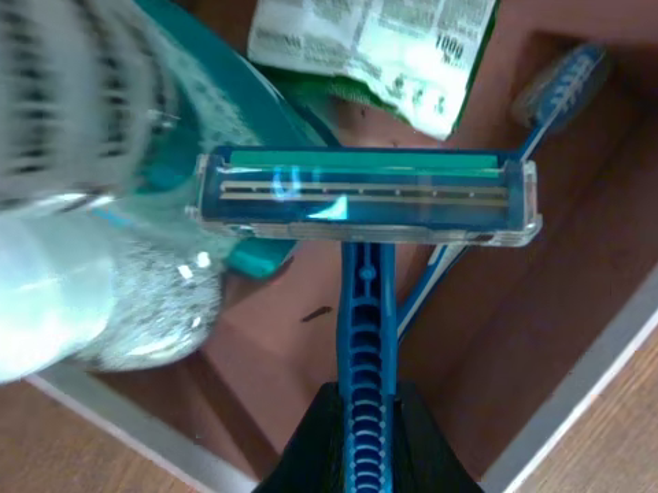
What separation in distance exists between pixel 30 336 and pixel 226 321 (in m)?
0.131

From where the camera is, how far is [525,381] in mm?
142

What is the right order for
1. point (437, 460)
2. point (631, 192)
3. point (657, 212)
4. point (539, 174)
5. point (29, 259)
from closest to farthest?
point (437, 460) < point (29, 259) < point (657, 212) < point (631, 192) < point (539, 174)

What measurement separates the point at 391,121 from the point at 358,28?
4.5 centimetres

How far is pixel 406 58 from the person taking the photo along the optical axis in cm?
16.4

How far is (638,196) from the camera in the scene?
0.475ft

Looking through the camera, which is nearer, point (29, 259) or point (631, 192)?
point (29, 259)

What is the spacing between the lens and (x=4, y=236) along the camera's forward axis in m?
0.090

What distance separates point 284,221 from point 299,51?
0.134 metres

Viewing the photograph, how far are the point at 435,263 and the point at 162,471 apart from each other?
7.30 inches

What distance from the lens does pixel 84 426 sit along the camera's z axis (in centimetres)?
25.0

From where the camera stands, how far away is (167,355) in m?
0.122

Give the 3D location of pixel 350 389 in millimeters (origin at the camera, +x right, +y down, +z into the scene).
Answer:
(4, 27, 84)

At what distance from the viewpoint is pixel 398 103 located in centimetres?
17.4

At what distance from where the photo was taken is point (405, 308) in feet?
0.661

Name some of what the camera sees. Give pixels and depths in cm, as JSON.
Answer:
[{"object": "bottles", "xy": [28, 301], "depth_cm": 9.3}, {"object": "toothbrush", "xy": [557, 84], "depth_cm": 16.5}, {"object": "blue razor", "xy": [365, 199], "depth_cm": 5.8}]

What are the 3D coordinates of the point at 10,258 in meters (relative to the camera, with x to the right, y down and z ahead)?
(-0.060, 0.002, 0.090)

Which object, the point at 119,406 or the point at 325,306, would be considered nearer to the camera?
the point at 119,406
